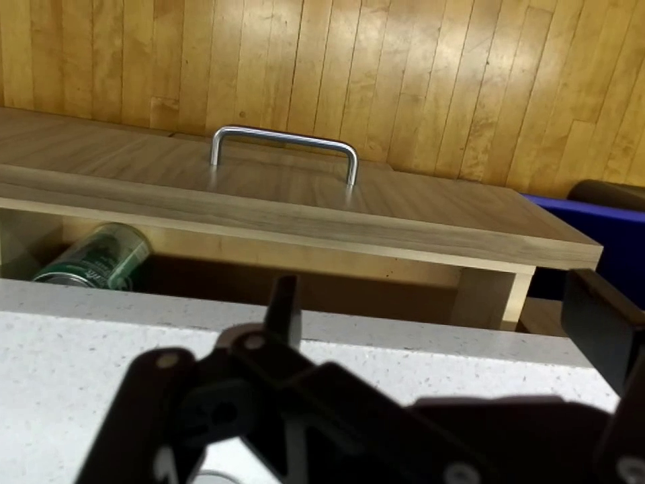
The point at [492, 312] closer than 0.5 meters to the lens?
Yes.
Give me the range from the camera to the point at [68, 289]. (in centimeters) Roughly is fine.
29 centimeters from the camera.
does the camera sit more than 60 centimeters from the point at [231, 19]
Yes.
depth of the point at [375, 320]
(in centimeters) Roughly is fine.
I'd say 31 centimeters.
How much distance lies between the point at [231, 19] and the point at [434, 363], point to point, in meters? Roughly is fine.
About 0.91 meters apart.
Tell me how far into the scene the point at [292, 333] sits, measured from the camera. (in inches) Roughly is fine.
The camera is 5 inches from the point at [292, 333].
